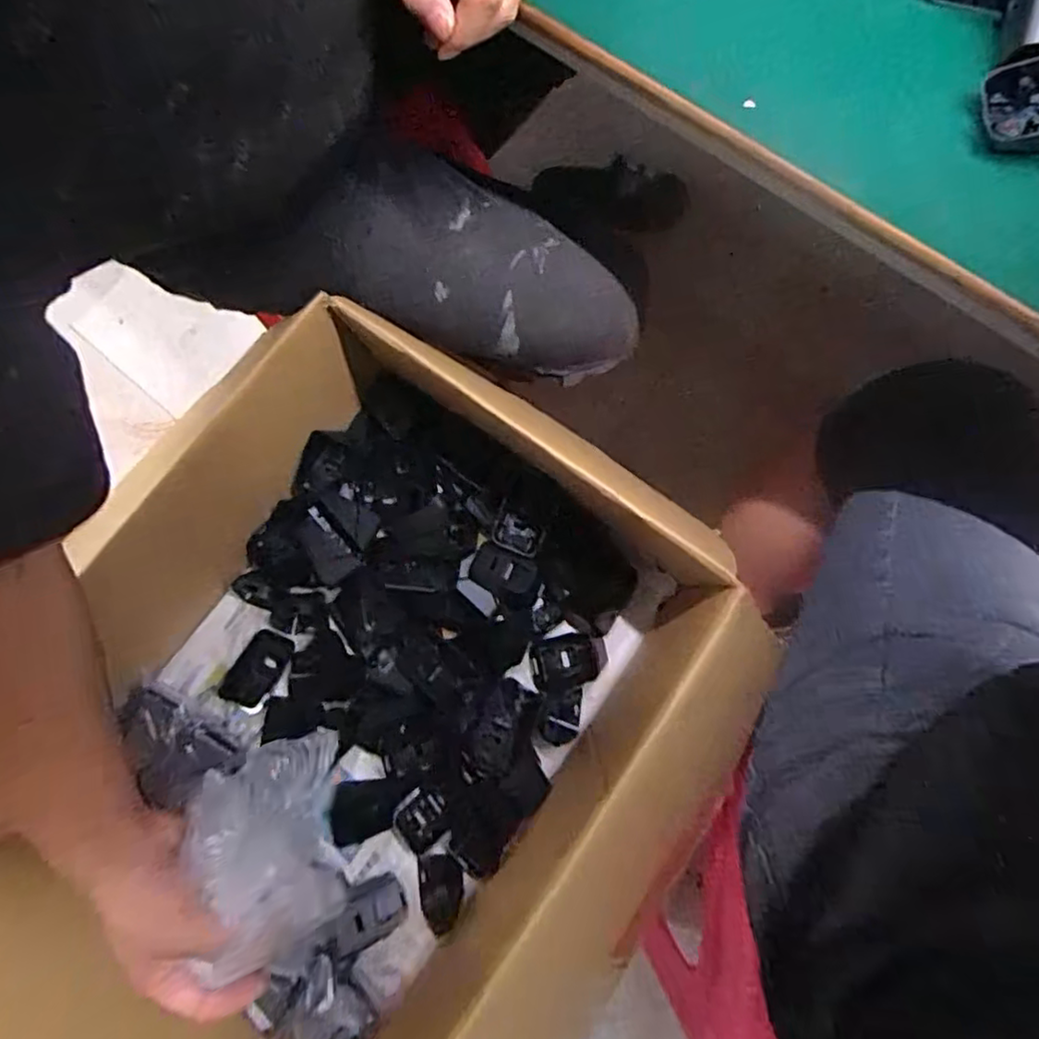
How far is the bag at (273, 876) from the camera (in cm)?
42.5
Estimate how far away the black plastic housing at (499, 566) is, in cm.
59.5
